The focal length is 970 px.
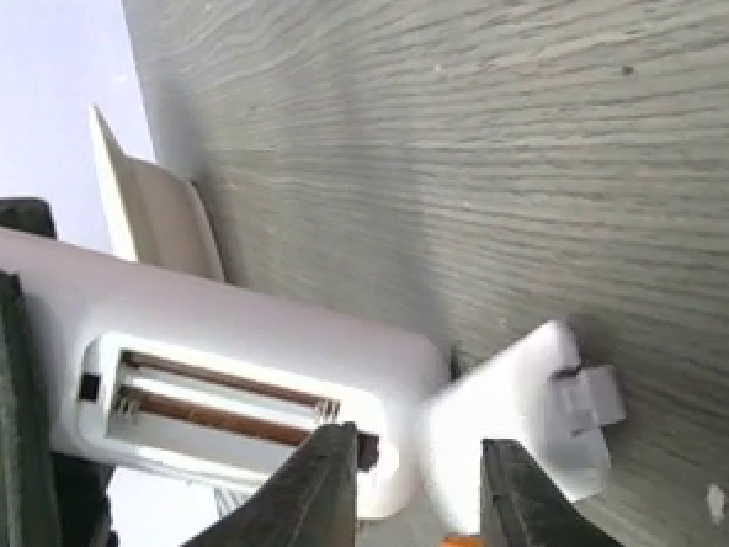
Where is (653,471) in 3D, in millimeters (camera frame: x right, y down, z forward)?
(42, 29, 137)

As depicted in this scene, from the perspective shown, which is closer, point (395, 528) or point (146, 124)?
point (395, 528)

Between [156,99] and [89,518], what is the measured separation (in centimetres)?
38.5

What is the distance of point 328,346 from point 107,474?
0.077 meters

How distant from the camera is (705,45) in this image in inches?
4.24

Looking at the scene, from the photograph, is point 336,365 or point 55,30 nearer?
point 336,365

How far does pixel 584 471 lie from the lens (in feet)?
0.468

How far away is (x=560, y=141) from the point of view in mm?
144

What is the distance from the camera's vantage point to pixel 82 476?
22.9 centimetres

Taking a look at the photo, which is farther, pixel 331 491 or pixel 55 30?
pixel 55 30

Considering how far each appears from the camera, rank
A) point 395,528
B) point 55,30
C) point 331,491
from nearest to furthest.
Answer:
point 331,491 → point 395,528 → point 55,30

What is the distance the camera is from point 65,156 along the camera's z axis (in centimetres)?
69.7

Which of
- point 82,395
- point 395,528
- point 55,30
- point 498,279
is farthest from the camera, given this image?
point 55,30

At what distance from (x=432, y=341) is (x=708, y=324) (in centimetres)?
10.4

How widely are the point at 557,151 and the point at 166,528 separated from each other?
0.681 meters

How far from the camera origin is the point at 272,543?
96 millimetres

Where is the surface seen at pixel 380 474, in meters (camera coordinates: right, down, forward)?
(0.003, 0.041, 0.193)

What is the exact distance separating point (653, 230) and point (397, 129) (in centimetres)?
9.4

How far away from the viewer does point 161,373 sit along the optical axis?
195 millimetres

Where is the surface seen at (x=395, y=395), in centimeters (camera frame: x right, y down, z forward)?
(0.6, 2.4, 18.7)

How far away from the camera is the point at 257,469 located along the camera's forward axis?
0.196m

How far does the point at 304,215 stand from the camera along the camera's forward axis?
0.304 m

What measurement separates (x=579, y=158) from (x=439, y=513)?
12.7 cm
